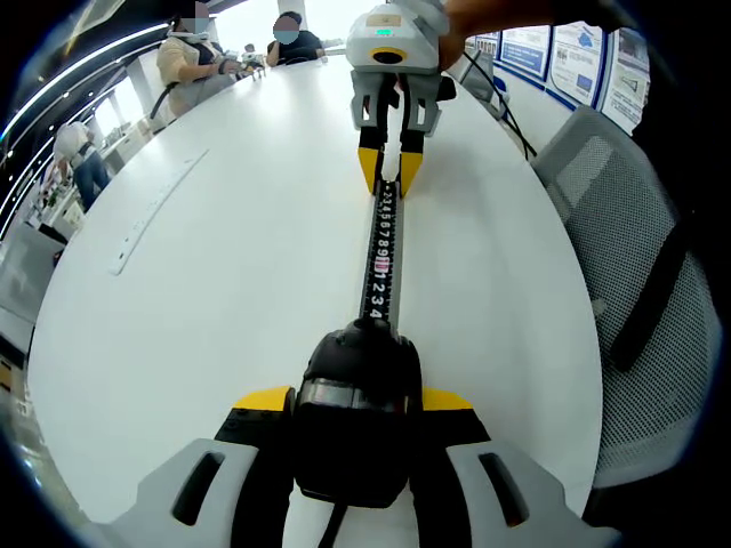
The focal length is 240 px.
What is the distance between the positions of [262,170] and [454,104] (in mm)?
451

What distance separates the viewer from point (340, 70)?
2.327ft

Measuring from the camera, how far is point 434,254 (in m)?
0.202

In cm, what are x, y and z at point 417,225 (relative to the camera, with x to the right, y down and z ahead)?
(5.4, -4.9, 22.0)

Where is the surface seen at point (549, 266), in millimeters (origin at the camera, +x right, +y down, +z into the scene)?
(192, -11, 187)

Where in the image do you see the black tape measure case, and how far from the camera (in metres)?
(356,412), 0.071 metres

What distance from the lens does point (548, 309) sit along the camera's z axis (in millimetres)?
165

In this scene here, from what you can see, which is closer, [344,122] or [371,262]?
[371,262]

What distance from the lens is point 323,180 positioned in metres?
0.264

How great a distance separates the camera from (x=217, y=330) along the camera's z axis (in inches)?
6.86

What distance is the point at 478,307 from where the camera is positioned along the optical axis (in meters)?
0.173

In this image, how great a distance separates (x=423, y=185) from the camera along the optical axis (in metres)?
0.251

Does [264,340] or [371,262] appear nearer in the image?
[264,340]

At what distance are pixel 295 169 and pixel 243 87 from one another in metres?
1.025

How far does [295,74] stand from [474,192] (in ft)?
3.368

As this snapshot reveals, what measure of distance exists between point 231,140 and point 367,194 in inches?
13.77

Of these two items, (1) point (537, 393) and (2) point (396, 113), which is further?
(2) point (396, 113)

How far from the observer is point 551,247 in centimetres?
19.9

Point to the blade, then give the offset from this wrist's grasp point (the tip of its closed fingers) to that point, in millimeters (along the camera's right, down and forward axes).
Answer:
(383, 244), offset (16, -85, 84)
